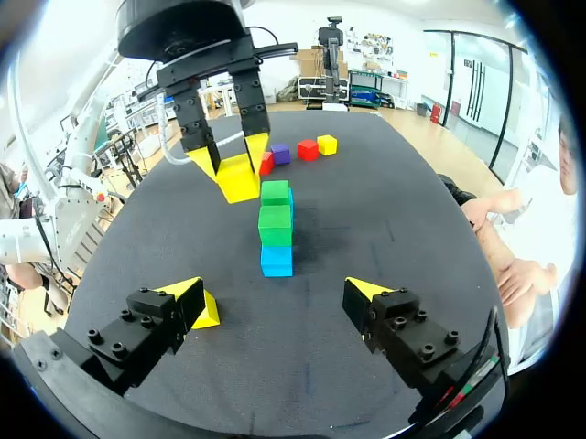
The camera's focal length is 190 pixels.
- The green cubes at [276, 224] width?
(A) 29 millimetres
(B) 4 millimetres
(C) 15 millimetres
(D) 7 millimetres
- A
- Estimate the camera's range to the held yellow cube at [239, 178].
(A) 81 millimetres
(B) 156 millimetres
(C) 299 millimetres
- B
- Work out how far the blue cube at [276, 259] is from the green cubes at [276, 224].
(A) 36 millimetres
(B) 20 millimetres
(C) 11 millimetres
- A
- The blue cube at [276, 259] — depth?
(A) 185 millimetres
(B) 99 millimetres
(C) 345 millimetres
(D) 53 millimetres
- A
